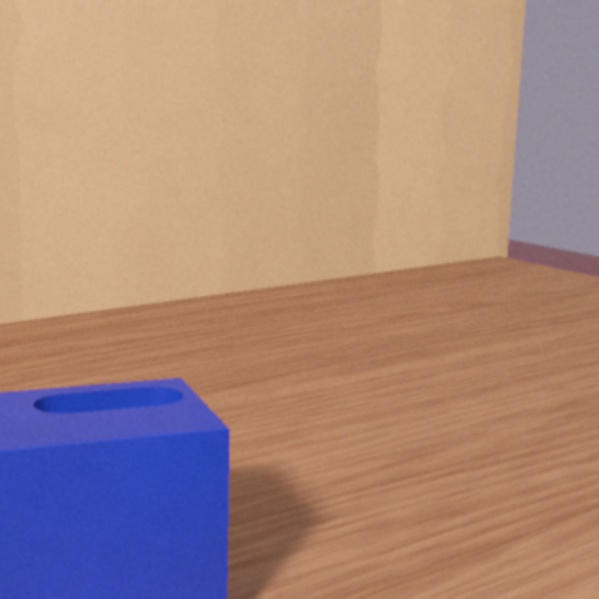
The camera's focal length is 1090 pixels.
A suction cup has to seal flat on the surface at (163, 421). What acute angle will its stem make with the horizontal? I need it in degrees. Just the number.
90
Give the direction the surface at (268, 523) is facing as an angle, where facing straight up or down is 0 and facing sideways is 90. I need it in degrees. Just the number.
0
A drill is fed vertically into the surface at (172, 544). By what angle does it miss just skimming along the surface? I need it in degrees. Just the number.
0
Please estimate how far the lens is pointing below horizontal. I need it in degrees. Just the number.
13
